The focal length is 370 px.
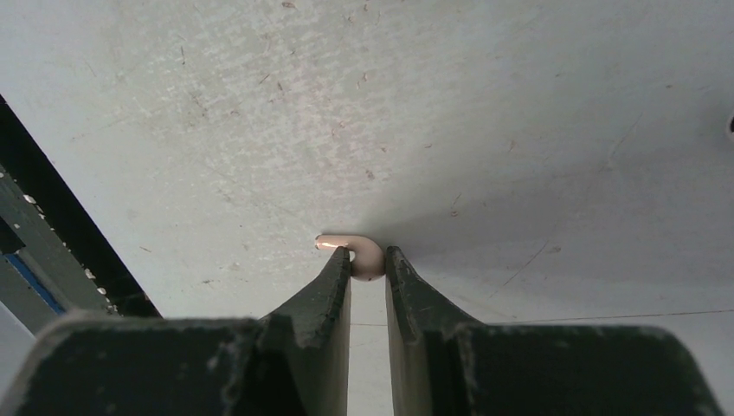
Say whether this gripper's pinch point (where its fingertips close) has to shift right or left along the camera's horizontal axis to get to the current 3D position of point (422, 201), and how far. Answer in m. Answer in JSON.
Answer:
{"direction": "right", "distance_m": 0.020}

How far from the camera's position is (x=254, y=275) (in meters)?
0.183

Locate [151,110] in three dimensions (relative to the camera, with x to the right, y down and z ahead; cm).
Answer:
(-8.9, -4.0, 15.0)

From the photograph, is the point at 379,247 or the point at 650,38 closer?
the point at 650,38

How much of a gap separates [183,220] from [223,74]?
0.264 ft

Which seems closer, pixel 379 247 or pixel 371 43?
pixel 371 43

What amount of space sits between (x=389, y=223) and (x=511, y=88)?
0.064 meters

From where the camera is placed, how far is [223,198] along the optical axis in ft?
0.535

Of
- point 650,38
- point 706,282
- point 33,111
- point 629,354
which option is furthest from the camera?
point 33,111

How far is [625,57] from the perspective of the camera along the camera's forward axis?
95 mm

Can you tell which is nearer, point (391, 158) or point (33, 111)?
point (391, 158)

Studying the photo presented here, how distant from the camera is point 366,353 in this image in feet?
0.619

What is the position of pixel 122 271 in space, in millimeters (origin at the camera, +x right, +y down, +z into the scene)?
(-157, 40, 234)

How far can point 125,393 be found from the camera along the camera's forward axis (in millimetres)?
31

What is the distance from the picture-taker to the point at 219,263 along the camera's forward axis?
0.187 metres

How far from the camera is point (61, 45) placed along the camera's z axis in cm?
14.7

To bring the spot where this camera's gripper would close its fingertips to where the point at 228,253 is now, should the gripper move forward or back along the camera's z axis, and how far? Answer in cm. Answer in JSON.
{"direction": "forward", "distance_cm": 3.2}

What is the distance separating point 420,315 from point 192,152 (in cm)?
12.2

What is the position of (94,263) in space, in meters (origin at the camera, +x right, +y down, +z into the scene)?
(-0.169, 0.033, 0.226)

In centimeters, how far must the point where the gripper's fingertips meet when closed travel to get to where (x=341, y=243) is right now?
1.2

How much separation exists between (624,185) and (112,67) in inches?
7.36

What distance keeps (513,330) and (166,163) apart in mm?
167

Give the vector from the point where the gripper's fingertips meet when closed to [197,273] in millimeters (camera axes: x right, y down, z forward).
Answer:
(-91, 16, 47)

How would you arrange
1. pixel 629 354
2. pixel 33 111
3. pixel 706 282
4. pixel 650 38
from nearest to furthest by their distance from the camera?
1. pixel 629 354
2. pixel 650 38
3. pixel 706 282
4. pixel 33 111

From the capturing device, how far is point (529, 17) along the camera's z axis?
9.7 cm

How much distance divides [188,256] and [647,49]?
20.2 centimetres

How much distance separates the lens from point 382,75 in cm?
11.6
